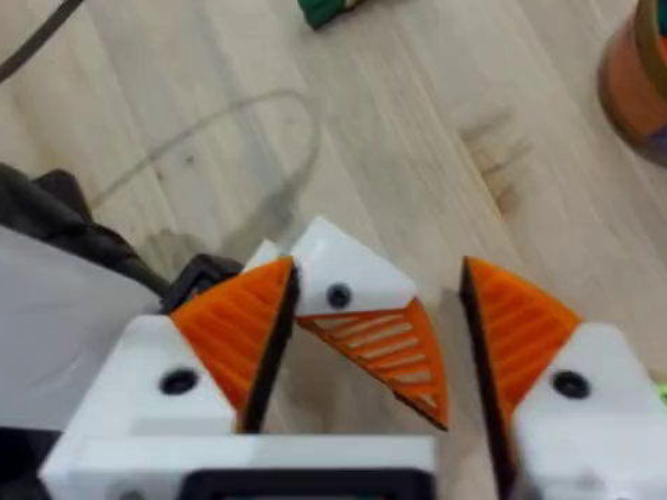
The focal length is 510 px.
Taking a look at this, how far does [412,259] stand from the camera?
1.258 feet

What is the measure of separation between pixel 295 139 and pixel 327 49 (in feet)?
0.260

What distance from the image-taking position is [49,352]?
0.557 ft

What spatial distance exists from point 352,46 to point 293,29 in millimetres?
50

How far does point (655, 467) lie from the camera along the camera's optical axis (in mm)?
88

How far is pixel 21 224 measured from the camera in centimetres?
20.3

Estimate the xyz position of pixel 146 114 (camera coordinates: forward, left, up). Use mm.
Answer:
(419, 150, 110)

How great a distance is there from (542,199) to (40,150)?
1.314 feet

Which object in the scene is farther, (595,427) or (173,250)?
(173,250)

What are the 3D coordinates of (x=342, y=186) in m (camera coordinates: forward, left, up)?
(0.395, -0.007, 0.049)

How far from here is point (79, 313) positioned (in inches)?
6.85

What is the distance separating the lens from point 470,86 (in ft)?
1.294

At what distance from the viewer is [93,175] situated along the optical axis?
417mm

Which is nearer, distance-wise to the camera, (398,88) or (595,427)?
(595,427)

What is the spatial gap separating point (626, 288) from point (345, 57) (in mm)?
280

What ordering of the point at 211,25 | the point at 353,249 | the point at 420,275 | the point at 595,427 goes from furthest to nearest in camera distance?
the point at 211,25
the point at 420,275
the point at 353,249
the point at 595,427

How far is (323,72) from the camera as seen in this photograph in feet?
1.338
